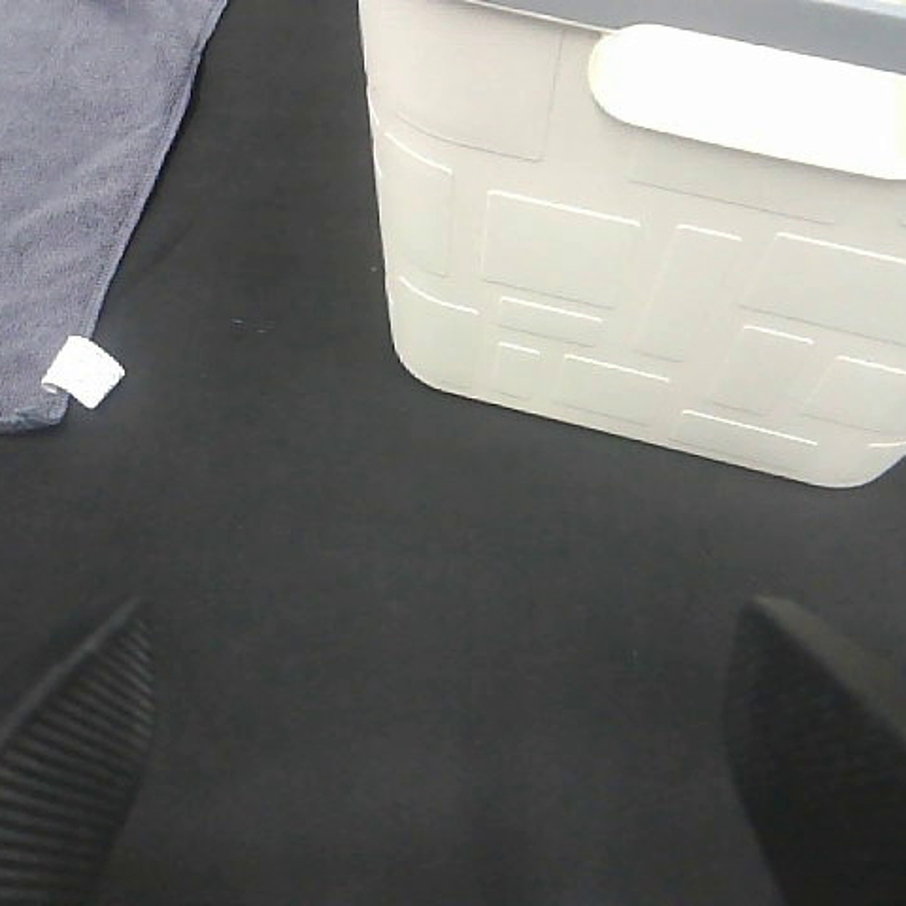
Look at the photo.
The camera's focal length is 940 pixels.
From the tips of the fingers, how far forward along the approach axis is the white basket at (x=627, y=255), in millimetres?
Around 186 millimetres to go.

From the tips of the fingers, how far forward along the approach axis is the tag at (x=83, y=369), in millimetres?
Around 271 millimetres to go.

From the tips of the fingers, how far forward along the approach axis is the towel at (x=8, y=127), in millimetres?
Around 392 millimetres to go.

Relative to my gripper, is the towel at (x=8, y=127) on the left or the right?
Left!

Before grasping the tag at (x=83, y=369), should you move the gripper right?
no

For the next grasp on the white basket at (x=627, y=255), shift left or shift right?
Confirmed: right.

